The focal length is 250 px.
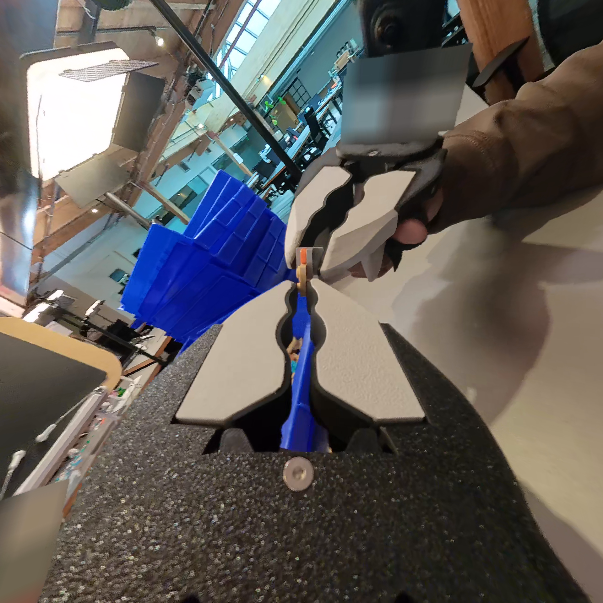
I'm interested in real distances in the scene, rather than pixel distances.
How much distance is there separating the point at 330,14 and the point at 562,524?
714.8cm

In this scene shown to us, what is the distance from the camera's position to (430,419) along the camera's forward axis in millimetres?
63

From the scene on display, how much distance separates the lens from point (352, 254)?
0.138 meters

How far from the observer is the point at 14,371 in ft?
1.373

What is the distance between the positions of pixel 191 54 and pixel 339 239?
6.560 meters

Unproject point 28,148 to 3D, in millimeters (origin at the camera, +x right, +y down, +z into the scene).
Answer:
(-511, -287, 474)

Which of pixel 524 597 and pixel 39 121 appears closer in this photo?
pixel 524 597

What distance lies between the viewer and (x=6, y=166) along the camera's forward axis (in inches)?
101.79

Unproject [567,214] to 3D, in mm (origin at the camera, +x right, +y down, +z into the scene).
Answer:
(249, -81, 236)

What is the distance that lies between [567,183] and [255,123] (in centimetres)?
141.8

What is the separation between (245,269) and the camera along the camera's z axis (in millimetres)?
407

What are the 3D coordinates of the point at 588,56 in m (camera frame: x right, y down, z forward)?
(0.235, -0.201, 0.207)

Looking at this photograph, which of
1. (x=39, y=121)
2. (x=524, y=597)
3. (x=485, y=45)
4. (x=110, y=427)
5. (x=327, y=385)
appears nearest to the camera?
(x=524, y=597)

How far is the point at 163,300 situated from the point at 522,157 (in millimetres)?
524

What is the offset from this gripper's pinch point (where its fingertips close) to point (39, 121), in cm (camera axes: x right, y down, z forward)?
(-46.2, -30.9, 30.3)

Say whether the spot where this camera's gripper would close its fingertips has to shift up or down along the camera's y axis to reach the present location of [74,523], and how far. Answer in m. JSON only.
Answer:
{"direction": "down", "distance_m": 0.050}

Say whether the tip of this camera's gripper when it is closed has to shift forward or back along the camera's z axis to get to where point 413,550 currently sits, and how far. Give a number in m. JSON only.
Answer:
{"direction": "back", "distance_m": 0.103}

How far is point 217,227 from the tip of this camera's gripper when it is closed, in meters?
0.303

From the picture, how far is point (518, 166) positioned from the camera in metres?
0.231

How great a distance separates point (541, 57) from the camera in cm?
107.3

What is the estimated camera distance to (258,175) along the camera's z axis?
191.16 inches

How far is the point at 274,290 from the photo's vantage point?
0.380 ft

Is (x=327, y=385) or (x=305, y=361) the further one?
(x=305, y=361)

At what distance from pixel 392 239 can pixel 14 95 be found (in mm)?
3400

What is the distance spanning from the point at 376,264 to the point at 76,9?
446.7 cm

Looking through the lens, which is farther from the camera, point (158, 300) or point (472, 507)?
point (158, 300)

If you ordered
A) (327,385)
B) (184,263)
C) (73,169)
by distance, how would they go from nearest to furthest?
(327,385)
(184,263)
(73,169)
